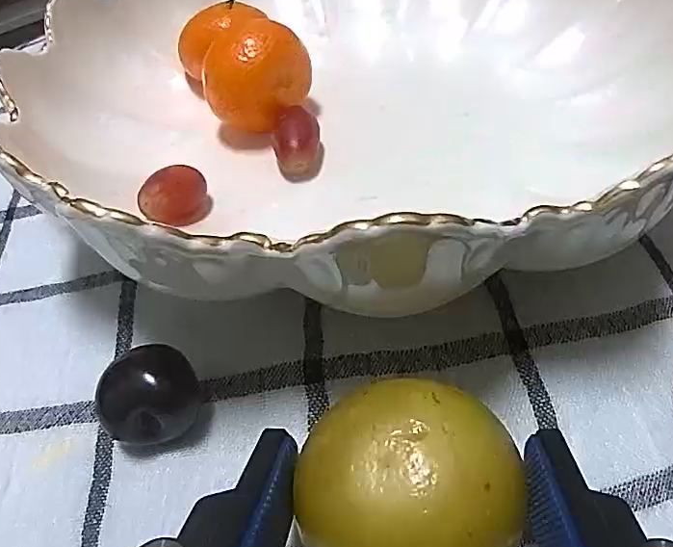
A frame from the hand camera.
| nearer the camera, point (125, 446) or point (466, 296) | point (125, 446) |
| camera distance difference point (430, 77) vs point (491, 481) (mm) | 164 |
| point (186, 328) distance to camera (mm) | 178 |
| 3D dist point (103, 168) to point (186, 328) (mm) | 73 |
